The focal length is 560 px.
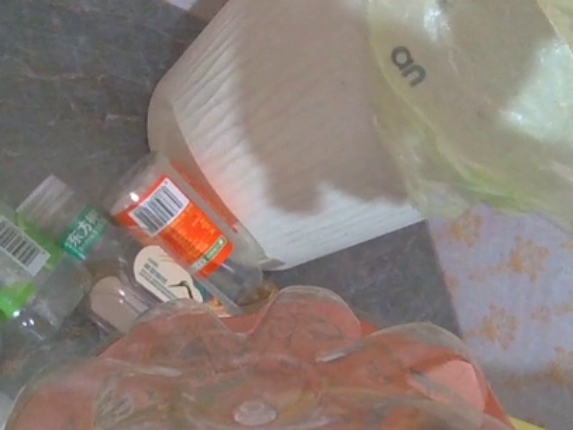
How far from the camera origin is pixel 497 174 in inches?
12.61

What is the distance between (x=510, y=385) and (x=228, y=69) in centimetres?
55.5

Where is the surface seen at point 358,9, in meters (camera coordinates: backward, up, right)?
(-0.313, 0.114, 0.040)

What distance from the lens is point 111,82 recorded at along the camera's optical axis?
459 millimetres

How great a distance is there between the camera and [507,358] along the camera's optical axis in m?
0.716

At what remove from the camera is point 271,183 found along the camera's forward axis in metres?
0.395

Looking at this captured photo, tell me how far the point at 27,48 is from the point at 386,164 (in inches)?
11.15

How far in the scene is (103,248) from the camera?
33.6 cm

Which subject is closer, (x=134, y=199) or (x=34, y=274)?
(x=34, y=274)

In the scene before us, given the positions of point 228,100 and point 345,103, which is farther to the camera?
point 228,100

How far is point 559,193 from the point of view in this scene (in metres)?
0.322

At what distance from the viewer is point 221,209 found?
41.8 cm

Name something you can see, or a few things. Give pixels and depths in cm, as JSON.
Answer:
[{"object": "bin", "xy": [276, 100], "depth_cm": 36.5}]

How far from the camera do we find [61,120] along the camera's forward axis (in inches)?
16.11

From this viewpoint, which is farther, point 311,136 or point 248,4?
point 248,4

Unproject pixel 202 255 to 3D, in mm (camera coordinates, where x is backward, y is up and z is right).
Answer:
(-389, -29, -60)

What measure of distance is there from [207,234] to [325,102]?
12.5 cm

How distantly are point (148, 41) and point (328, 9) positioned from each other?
243mm
